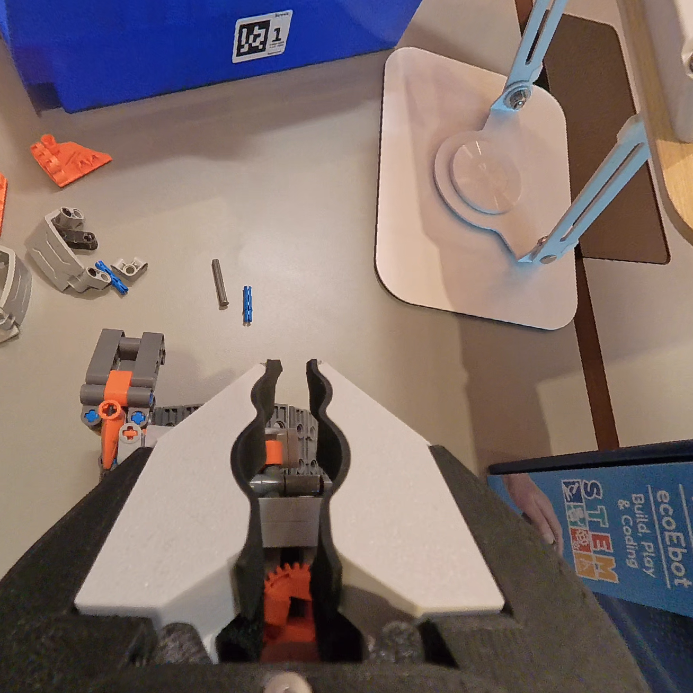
* **range to the surface at (645, 71):** 20 centimetres
* **the surface at (180, 163) / the surface at (658, 151) distance:** 26 centimetres
* **depth to the surface at (396, 7):** 35 centimetres
* **spatial distance the surface at (645, 71) to the surface at (434, 240):** 15 centimetres
* **the surface at (447, 320) depth estimate:** 33 centimetres
